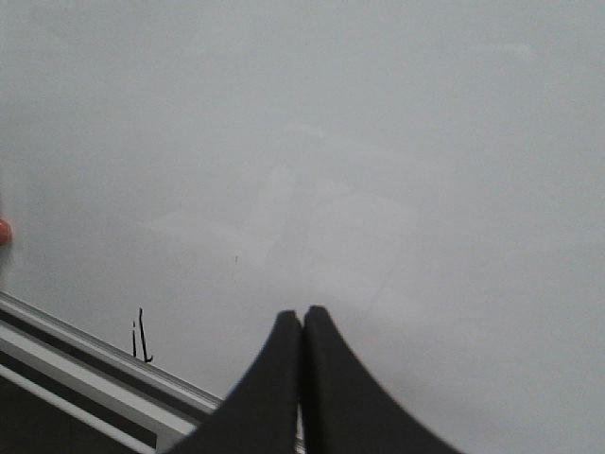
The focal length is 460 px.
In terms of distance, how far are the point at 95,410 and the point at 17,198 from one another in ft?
0.744

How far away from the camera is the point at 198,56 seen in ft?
1.028

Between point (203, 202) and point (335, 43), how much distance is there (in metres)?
0.150

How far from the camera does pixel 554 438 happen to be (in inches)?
11.92

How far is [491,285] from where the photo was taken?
0.944 feet

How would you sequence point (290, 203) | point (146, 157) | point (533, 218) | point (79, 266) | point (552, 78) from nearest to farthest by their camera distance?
point (552, 78) < point (533, 218) < point (290, 203) < point (146, 157) < point (79, 266)

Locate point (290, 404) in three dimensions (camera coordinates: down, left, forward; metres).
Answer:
(0.030, 0.003, 0.074)

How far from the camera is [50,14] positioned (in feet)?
1.138

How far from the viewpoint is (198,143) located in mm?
334

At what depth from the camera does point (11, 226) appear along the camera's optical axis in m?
0.432

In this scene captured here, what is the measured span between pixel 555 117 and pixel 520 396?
0.178 metres

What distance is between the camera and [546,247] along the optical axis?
269mm

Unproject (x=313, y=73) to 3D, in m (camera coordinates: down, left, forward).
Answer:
(-0.090, -0.004, 0.289)

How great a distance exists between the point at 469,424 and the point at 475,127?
0.203 m

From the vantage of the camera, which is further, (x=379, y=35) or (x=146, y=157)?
(x=146, y=157)

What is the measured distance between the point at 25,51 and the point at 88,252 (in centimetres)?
16.8

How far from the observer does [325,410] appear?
7.3 cm

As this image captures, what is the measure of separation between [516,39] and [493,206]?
9.2cm

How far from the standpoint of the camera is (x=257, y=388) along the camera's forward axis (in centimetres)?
7.8

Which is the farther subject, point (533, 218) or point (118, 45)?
point (118, 45)

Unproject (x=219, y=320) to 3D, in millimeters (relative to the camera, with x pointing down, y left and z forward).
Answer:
(83, 71, 376)

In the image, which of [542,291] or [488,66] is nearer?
[488,66]

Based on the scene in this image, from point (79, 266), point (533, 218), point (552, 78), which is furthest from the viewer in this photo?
point (79, 266)
